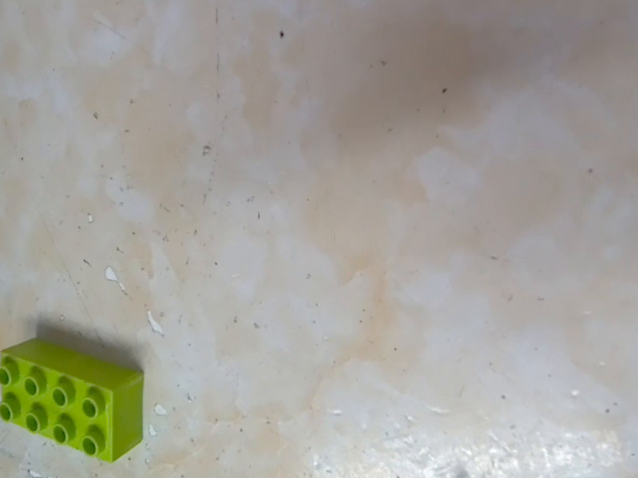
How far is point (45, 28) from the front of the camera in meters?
0.231

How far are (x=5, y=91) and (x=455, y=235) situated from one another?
0.669ft

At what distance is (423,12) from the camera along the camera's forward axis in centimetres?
17.1

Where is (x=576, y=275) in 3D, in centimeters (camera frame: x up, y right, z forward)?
(-1.1, 7.9, 16.2)

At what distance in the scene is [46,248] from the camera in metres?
0.248

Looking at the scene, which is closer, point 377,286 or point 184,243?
point 377,286

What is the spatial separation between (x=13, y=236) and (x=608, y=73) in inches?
9.84

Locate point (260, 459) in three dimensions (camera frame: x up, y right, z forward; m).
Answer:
(-0.085, -0.024, 0.216)

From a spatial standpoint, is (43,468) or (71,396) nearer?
(71,396)

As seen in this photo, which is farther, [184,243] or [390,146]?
[184,243]

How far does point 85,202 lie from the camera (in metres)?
0.235

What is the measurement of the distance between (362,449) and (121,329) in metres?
0.116

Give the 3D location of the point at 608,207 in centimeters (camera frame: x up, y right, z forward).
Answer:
(0.8, 8.5, 15.7)

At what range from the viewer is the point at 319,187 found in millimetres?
192

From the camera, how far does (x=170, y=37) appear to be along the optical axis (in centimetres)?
20.8

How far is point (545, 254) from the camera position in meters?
0.165

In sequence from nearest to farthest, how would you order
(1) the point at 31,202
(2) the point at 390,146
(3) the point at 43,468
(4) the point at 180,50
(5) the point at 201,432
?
1. (2) the point at 390,146
2. (4) the point at 180,50
3. (5) the point at 201,432
4. (1) the point at 31,202
5. (3) the point at 43,468

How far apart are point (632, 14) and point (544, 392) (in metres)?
0.106

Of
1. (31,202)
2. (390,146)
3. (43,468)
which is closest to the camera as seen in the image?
(390,146)

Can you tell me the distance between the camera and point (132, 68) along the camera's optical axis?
0.216 m

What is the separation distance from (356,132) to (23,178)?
159 millimetres

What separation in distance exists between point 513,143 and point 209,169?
11.0 cm

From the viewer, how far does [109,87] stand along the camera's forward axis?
8.75 inches
